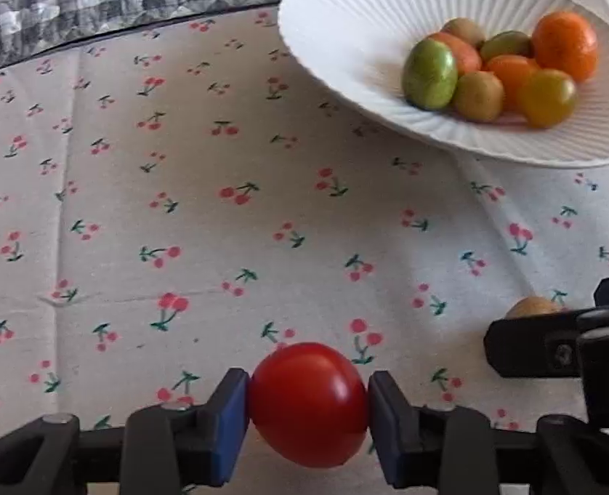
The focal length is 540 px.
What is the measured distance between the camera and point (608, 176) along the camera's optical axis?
0.26 meters

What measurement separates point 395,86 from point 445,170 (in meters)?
0.05

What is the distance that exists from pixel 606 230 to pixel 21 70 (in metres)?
0.38

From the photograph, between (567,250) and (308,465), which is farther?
(567,250)

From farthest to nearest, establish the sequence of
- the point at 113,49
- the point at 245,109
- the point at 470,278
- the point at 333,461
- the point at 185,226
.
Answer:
the point at 113,49 → the point at 245,109 → the point at 185,226 → the point at 470,278 → the point at 333,461

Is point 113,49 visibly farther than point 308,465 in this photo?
Yes

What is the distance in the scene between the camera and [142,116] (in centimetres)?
29.3

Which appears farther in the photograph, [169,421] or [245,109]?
[245,109]

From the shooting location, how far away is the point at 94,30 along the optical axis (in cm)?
33.8

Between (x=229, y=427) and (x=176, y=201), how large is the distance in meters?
0.15

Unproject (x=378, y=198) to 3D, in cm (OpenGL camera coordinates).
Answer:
(3.4, 2.3, -24.7)

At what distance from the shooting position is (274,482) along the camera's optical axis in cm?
17.0

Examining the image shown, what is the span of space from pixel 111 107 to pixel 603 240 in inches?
10.91

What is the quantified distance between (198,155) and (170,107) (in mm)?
47

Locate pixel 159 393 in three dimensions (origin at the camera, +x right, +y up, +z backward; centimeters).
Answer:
(-5.4, -5.4, -19.2)

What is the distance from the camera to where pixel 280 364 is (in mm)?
148

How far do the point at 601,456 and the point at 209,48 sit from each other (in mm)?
324

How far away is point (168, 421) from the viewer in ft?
0.31

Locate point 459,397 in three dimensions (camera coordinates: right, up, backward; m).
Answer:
(0.056, -0.054, -0.186)

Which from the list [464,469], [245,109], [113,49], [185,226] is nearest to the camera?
[464,469]

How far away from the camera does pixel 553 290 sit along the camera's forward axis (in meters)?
0.21

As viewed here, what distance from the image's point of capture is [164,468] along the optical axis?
7.8 centimetres

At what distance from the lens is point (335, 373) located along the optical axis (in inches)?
5.68
